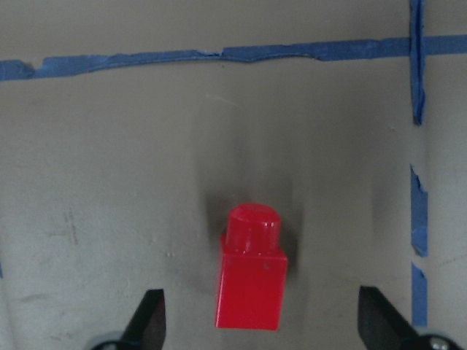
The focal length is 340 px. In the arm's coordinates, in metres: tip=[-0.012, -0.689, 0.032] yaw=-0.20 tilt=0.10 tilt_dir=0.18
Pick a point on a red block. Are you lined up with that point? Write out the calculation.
Red block: pixel (253, 271)
Going straight down, the gripper lands at: (260, 297)
Gap right in the picture ≈ -0.004 m
Gap up in the picture ≈ 0.014 m
Picture right, in the arm's axes = (cos(yaw), sin(yaw)) = (cos(-0.20), sin(-0.20)) = (0.980, -0.199)
Picture up, in the arm's axes = (-sin(yaw), cos(yaw)) = (0.199, 0.980)
Move = gap right · picture right + gap up · picture up = -0.004 · (0.980, -0.199) + 0.014 · (0.199, 0.980) = (-0.001, 0.015) m
New position = tip + move = (-0.012, -0.689) + (-0.001, 0.015) = (-0.013, -0.674) m
Distance to move = √((-0.001)² + 0.015²) = 0.015 m
Lined up (within 0.02 m)? 0.015 < 0.02, so yes
